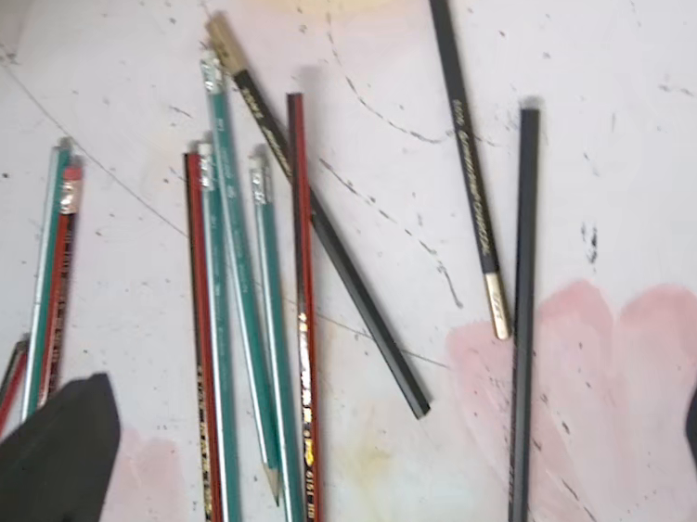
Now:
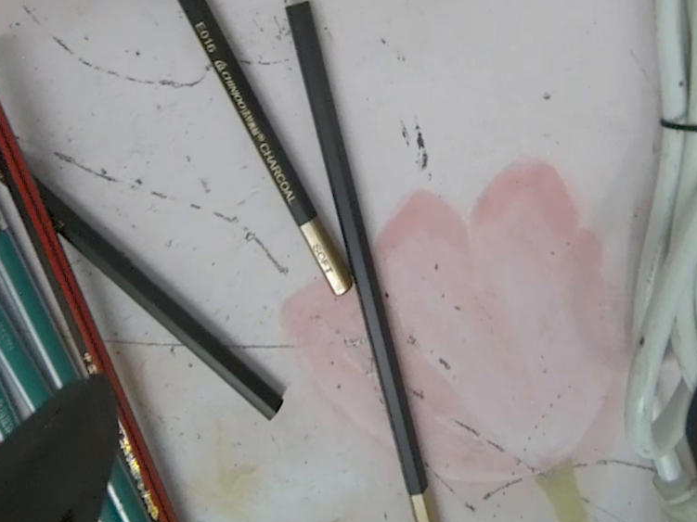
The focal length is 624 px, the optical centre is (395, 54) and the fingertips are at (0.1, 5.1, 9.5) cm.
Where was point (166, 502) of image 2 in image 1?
[318, 455]
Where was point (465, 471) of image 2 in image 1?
out of view
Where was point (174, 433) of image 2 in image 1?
[337, 403]
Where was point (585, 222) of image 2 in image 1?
out of view
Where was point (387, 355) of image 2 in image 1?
[523, 404]
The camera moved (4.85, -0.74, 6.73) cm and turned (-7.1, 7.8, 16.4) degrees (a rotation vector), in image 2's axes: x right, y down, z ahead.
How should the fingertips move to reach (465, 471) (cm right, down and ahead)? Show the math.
Same point in image 1: out of view, so can't triangulate
Depth by eye: about 20.9 cm
Right of the camera: about 2.3 cm
Down from the camera: about 13.1 cm
Offset = (right, down, depth) - fingertips = (2.3, 13.1, 20.9) - (0.1, 5.1, 9.5) = (2.2, 8.0, 11.4) cm
Between the fingers? no
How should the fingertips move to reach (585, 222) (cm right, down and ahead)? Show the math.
Same point in image 1: out of view, so can't triangulate
Depth by eye: about 19.6 cm
Right of the camera: about 6.0 cm
Down from the camera: about 5.0 cm
Offset = (right, down, depth) - fingertips = (6.0, 5.0, 19.6) - (0.1, 5.1, 9.5) = (5.9, -0.1, 10.1) cm
Between the fingers? no
